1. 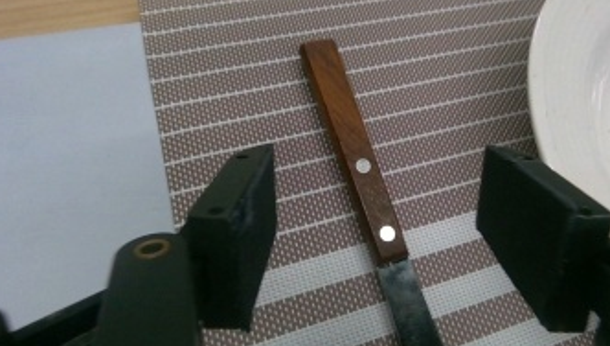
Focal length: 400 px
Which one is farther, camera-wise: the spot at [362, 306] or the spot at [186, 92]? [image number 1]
The spot at [186, 92]

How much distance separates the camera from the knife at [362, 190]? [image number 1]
15.1 cm

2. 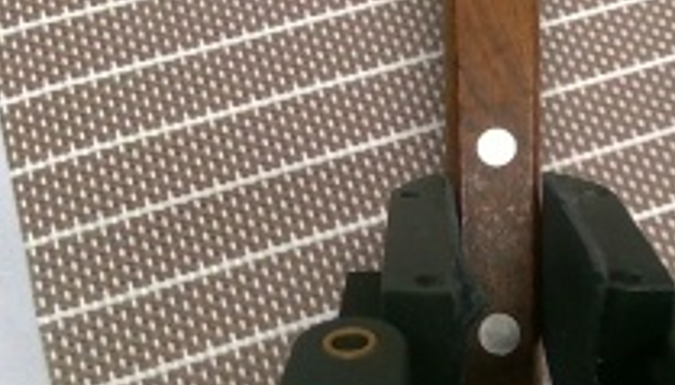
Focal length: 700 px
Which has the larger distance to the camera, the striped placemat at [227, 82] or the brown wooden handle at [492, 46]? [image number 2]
The striped placemat

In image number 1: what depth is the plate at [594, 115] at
16.0 cm

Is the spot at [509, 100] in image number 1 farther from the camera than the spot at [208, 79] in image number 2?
Yes

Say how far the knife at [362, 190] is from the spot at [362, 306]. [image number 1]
4.3 cm

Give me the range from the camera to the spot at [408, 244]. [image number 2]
8.4 cm

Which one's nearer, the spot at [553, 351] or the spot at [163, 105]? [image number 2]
The spot at [553, 351]

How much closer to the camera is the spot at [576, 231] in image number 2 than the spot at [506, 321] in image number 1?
6.3 cm

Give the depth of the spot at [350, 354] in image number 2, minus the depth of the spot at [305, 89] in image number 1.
-10.5 cm

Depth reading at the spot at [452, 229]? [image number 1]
15.6 cm

